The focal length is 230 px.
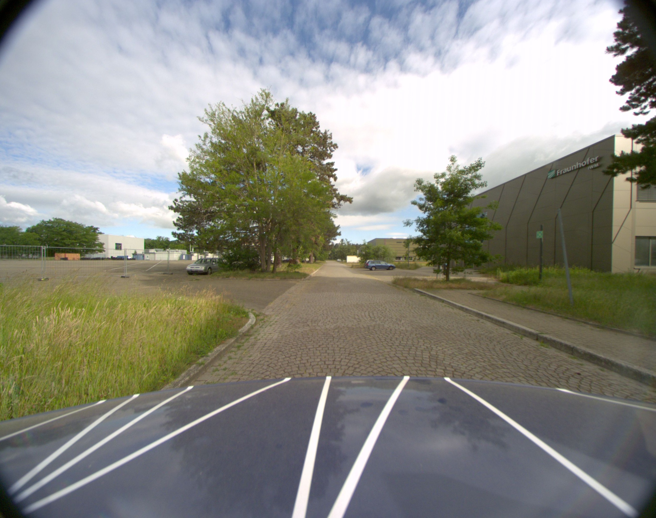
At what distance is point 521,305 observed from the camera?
7.33 m

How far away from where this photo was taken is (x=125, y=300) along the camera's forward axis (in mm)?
5452

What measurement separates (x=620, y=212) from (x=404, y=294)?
687 inches

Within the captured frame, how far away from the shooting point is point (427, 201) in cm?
1448

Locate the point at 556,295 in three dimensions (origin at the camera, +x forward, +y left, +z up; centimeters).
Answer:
(693, -684, -102)

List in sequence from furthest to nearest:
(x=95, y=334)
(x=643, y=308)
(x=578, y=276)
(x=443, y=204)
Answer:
(x=578, y=276)
(x=443, y=204)
(x=643, y=308)
(x=95, y=334)

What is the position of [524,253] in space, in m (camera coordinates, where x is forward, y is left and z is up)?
(22.95, -19.40, 0.80)

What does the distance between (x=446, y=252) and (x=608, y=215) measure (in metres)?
12.4

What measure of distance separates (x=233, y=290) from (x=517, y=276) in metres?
17.3

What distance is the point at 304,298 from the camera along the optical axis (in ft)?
31.5

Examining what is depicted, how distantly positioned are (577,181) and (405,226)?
620 inches

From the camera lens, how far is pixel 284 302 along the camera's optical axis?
9281mm

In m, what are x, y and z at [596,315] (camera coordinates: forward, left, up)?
(5.71, -6.62, -1.34)

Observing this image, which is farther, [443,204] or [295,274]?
[295,274]

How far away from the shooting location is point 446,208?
13421 millimetres

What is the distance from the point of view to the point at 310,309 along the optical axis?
24.7ft

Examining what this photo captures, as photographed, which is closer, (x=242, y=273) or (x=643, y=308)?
(x=643, y=308)

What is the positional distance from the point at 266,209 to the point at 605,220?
23.5 metres

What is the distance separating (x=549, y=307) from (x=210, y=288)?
1371cm

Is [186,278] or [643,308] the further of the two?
[186,278]

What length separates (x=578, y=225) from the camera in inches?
709

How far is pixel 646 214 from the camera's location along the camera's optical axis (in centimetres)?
1574

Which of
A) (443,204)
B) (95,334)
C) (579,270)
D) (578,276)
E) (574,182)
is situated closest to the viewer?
(95,334)
